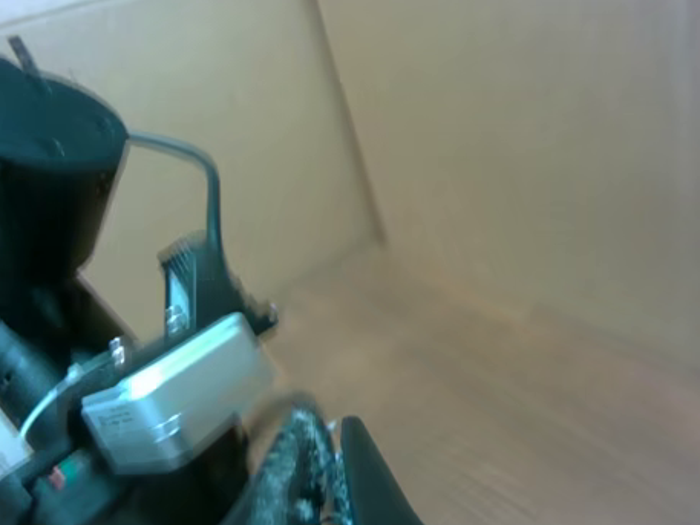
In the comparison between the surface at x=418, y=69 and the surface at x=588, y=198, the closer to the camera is the surface at x=588, y=198.
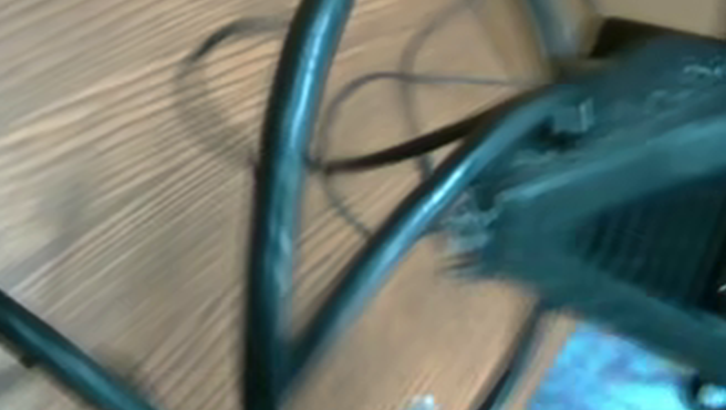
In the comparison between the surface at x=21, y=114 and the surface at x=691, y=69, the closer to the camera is the surface at x=691, y=69.
